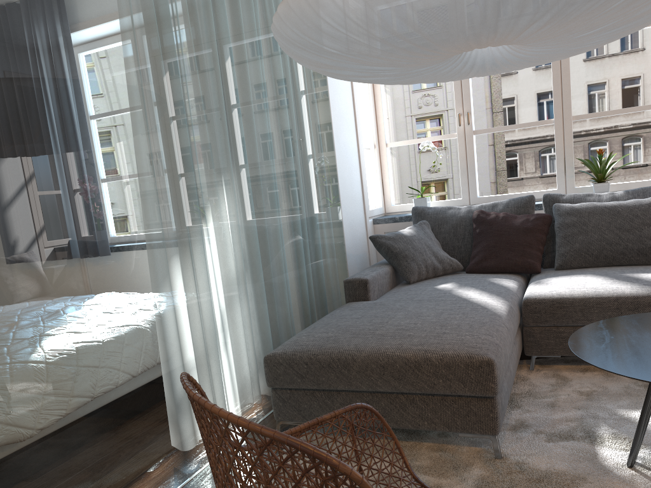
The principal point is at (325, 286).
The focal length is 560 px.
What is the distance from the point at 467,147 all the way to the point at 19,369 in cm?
359

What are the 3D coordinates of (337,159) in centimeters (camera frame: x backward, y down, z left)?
(-376, -85, -8)

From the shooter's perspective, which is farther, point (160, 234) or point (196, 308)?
point (196, 308)

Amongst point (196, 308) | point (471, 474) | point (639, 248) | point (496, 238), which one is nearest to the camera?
point (471, 474)

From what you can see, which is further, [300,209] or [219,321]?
[300,209]

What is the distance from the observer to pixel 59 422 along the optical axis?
168cm

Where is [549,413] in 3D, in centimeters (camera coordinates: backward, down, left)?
(-242, 55, -96)

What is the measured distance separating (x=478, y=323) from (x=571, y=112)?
7.76ft

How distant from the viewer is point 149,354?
204 cm

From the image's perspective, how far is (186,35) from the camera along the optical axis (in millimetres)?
2312

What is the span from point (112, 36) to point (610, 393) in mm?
2510

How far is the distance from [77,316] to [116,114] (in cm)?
71

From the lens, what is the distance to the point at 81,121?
179 centimetres

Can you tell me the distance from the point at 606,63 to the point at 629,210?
185ft

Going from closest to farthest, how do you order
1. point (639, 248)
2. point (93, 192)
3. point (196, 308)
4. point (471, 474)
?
point (93, 192) < point (471, 474) < point (196, 308) < point (639, 248)

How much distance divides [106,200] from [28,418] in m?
0.73

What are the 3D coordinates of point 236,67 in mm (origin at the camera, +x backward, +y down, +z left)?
(-2649, -1030, 421)

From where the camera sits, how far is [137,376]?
198 centimetres

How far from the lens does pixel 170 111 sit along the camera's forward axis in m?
2.20

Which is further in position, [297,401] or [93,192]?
[297,401]

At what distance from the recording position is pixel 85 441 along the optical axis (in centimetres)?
176

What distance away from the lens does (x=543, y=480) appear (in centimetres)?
191

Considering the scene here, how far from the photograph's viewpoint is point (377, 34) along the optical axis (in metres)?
1.63
